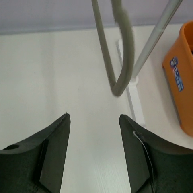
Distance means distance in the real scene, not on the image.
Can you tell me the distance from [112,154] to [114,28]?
519 mm

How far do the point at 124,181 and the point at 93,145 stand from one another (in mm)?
134

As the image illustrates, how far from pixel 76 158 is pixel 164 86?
40.5cm

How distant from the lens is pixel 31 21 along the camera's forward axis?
59.7 centimetres

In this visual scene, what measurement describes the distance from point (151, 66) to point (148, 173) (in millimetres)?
604

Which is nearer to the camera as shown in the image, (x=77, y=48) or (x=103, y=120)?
(x=103, y=120)

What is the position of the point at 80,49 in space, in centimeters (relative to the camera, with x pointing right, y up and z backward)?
(-6.3, 18.0, -60.8)

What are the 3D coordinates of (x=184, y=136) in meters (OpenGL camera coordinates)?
(0.292, -0.135, -0.514)

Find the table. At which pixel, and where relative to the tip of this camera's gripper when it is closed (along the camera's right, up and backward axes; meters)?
[94,116], offset (-0.006, -0.044, -0.354)

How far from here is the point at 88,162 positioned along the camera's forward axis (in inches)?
17.49

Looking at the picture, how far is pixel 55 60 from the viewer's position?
1.881 ft

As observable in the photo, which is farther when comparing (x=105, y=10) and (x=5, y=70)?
(x=105, y=10)

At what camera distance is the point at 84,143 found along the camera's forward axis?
1.524 ft

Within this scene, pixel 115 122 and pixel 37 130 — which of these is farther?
pixel 115 122

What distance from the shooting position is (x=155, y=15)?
71.0cm

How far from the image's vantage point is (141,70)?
60.6 cm

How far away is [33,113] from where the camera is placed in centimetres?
48.3

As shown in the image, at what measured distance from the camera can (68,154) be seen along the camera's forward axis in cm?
44.7
